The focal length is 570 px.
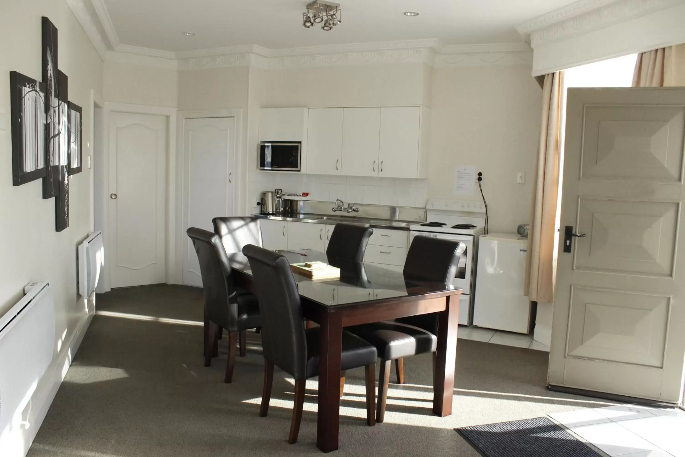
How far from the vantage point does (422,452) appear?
2.78 metres

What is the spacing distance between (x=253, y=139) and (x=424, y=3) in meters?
2.52

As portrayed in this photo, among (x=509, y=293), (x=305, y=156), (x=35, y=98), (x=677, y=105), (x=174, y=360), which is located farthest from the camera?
(x=305, y=156)

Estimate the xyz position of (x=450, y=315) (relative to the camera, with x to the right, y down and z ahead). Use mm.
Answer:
(604, 483, 3158)

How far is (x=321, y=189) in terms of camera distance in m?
6.26

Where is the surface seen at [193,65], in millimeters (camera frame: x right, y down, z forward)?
(-1638, -1791, 6250)

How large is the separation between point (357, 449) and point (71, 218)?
2630 millimetres

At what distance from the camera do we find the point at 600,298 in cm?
357

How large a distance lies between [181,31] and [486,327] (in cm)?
391

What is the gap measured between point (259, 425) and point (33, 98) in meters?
1.99

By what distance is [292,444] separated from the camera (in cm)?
281

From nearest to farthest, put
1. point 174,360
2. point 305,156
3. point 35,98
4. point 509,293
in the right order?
point 35,98, point 174,360, point 509,293, point 305,156

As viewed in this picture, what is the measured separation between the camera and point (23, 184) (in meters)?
2.65

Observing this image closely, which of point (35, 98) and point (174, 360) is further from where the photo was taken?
point (174, 360)

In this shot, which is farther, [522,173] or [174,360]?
[522,173]

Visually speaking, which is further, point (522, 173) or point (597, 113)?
point (522, 173)

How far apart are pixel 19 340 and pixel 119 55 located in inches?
178

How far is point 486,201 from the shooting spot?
549 centimetres

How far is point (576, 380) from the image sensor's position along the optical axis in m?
3.64

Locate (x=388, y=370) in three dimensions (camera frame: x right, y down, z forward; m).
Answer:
(0.25, 0.78, 3.10)

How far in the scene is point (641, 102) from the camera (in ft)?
11.2

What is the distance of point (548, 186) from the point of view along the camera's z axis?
4.60m

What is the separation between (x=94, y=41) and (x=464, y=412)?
4415mm
